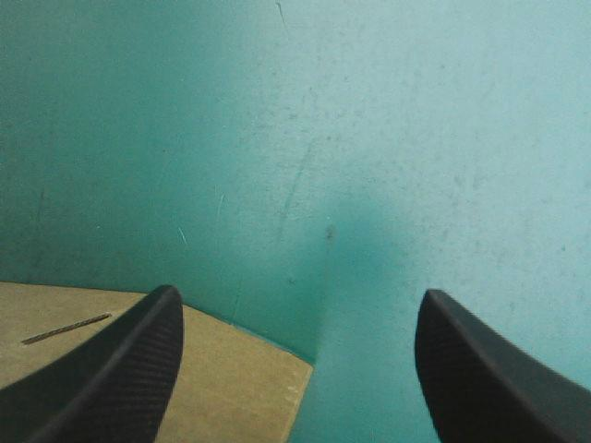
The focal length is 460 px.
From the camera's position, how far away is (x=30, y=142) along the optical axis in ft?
1.015

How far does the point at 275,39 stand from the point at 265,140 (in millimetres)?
64

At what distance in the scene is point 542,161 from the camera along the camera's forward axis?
0.267 meters

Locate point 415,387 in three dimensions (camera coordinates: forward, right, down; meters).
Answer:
(0.275, 0.072, 0.112)

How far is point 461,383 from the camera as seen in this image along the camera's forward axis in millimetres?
94

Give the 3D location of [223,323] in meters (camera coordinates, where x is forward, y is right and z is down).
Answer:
(0.291, -0.045, 0.078)

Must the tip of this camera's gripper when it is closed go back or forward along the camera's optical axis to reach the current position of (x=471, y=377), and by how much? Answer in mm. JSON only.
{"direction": "back", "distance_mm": 33}

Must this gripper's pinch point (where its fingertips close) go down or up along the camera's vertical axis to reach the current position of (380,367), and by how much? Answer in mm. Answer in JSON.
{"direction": "down", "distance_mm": 69}

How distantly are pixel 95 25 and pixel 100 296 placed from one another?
178 mm

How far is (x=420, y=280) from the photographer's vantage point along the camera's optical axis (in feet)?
0.902

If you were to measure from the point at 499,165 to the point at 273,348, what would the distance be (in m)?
0.175

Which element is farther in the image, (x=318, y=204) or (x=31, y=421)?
(x=318, y=204)

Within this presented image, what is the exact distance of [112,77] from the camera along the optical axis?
0.302m

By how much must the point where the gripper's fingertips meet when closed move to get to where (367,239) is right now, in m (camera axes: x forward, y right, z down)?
(0.157, 0.044, -0.008)

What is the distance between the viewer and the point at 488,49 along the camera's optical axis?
10.70 inches

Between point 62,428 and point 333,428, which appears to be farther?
point 333,428

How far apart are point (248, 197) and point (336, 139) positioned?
0.066 m

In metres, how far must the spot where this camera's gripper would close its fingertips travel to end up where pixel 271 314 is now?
0.170

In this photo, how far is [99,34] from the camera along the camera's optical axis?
11.97 inches

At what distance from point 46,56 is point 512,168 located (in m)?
0.306

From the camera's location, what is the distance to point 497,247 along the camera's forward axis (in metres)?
0.269

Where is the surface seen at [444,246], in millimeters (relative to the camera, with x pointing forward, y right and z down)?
(273, 90, 28)

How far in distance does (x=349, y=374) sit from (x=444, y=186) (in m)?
0.128

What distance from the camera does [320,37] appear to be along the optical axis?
28.5cm
